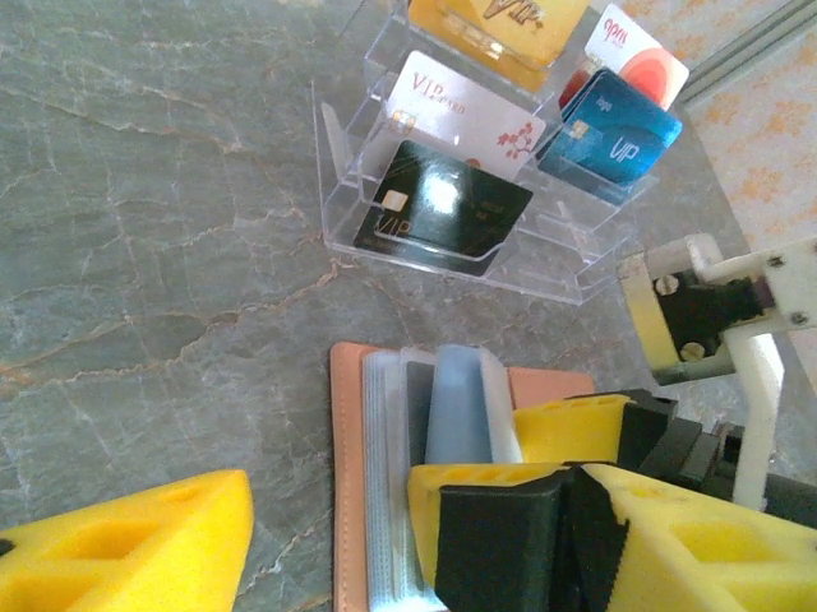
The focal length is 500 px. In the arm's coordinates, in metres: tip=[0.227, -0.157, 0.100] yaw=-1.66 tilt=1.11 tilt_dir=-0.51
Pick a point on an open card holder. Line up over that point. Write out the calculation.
Open card holder: at (347, 421)
Going straight down, the gripper lands at: (228, 530)
Gap right in the picture ≈ 0.040 m
Gap up in the picture ≈ 0.041 m
Picture right, in the arm's axes = (cos(yaw), sin(yaw)) = (cos(-1.66), sin(-1.66)) = (-0.089, -0.996)
Picture up, in the arm's axes = (-sin(yaw), cos(yaw)) = (0.996, -0.089)
Move = gap right × picture right + gap up × picture up = 0.040 × (-0.089, -0.996) + 0.041 × (0.996, -0.089) = (0.037, -0.043) m
Goal = tip + move = (0.227, -0.157) + (0.037, -0.043) = (0.264, -0.200) m
Length of the move = √(0.037² + (-0.043)²) = 0.057 m
Already lined up (within 0.02 m)? 0.057 ≥ 0.02, so no
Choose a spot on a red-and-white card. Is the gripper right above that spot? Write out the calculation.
Red-and-white card: at (635, 61)
Going straight down, the gripper lands at: (228, 530)
Gap right in the picture ≈ 0.147 m
Gap up in the picture ≈ 0.237 m
Picture right, in the arm's axes = (cos(yaw), sin(yaw)) = (cos(-1.66), sin(-1.66)) = (-0.089, -0.996)
Picture up, in the arm's axes = (-sin(yaw), cos(yaw)) = (0.996, -0.089)
Move = gap right × picture right + gap up × picture up = 0.147 × (-0.089, -0.996) + 0.237 × (0.996, -0.089) = (0.223, -0.168) m
Goal = tip + move = (0.227, -0.157) + (0.223, -0.168) = (0.450, -0.325) m
Length of the move = √(0.223² + (-0.168)²) = 0.279 m
Lined up (within 0.02 m)? 0.279 ≥ 0.02, so no
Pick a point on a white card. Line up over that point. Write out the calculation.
White card: at (462, 109)
Going straight down, the gripper lands at: (228, 530)
Gap right in the picture ≈ 0.052 m
Gap up in the picture ≈ 0.169 m
Picture right, in the arm's axes = (cos(yaw), sin(yaw)) = (cos(-1.66), sin(-1.66)) = (-0.089, -0.996)
Picture up, in the arm's axes = (-sin(yaw), cos(yaw)) = (0.996, -0.089)
Move = gap right × picture right + gap up × picture up = 0.052 × (-0.089, -0.996) + 0.169 × (0.996, -0.089) = (0.164, -0.067) m
Goal = tip + move = (0.227, -0.157) + (0.164, -0.067) = (0.391, -0.224) m
Length of the move = √(0.164² + (-0.067)²) = 0.177 m
Already lined up (within 0.02 m)? 0.177 ≥ 0.02, so no
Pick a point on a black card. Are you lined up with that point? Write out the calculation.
Black card: at (447, 211)
Going straight down, the gripper lands at: (228, 530)
Gap right in the picture ≈ 0.071 m
Gap up in the picture ≈ 0.142 m
Picture right, in the arm's axes = (cos(yaw), sin(yaw)) = (cos(-1.66), sin(-1.66)) = (-0.089, -0.996)
Picture up, in the arm's axes = (-sin(yaw), cos(yaw)) = (0.996, -0.089)
Move = gap right × picture right + gap up × picture up = 0.071 × (-0.089, -0.996) + 0.142 × (0.996, -0.089) = (0.135, -0.083) m
Goal = tip + move = (0.227, -0.157) + (0.135, -0.083) = (0.362, -0.240) m
Length of the move = √(0.135² + (-0.083)²) = 0.158 m
Lined up (within 0.02 m)? 0.158 ≥ 0.02, so no
